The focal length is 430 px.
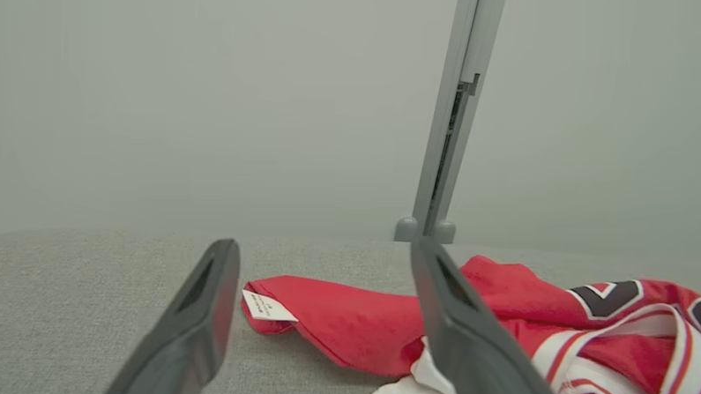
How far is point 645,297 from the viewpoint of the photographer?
260mm

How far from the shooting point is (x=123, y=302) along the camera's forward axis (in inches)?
12.27

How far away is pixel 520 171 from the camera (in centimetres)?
78.2

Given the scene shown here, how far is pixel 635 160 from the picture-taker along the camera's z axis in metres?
0.79

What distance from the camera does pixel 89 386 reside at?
0.793 ft

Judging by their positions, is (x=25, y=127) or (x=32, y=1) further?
(x=25, y=127)

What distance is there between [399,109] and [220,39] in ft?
0.98

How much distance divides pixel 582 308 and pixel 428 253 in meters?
0.20

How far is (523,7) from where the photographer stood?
2.181ft

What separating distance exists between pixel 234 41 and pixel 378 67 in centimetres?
22.3

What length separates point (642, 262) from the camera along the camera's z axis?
49.2 cm

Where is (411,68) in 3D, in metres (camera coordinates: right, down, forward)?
(0.096, -0.201, 0.684)

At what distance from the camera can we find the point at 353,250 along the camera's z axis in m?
0.43

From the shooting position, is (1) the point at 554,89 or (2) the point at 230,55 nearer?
(2) the point at 230,55

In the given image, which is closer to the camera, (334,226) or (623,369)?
(623,369)

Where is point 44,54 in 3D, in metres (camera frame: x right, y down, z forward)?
(-0.449, -0.210, 0.609)

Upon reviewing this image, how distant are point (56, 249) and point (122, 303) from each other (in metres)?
0.12

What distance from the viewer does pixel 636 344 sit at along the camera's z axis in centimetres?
25.7

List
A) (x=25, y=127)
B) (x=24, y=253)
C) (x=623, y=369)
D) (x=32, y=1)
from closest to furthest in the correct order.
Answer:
(x=623, y=369)
(x=24, y=253)
(x=32, y=1)
(x=25, y=127)

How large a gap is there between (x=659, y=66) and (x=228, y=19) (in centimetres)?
69.8

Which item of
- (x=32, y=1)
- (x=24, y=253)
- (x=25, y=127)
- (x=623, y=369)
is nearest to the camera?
(x=623, y=369)

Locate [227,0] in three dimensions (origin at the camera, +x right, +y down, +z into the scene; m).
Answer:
(-0.175, -0.281, 0.612)

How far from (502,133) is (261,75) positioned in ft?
1.35
